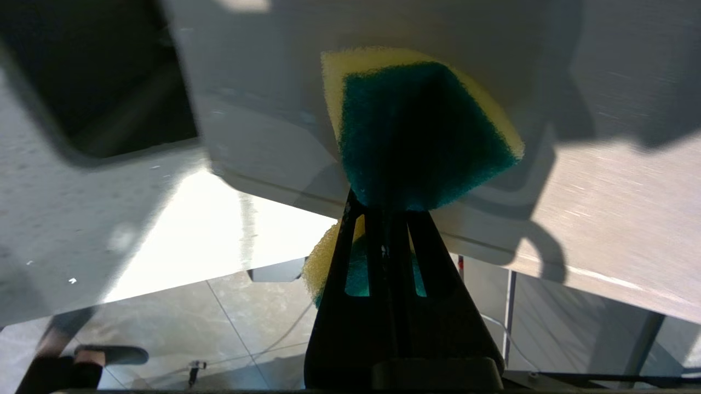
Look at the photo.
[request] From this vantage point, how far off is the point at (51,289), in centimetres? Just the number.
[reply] 24.5
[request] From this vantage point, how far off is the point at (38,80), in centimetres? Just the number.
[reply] 19.3
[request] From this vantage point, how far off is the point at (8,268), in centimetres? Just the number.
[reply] 23.3
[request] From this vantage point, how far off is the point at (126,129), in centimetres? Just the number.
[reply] 22.0
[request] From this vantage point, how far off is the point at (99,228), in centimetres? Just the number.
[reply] 22.7
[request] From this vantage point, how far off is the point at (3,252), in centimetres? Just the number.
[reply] 22.8
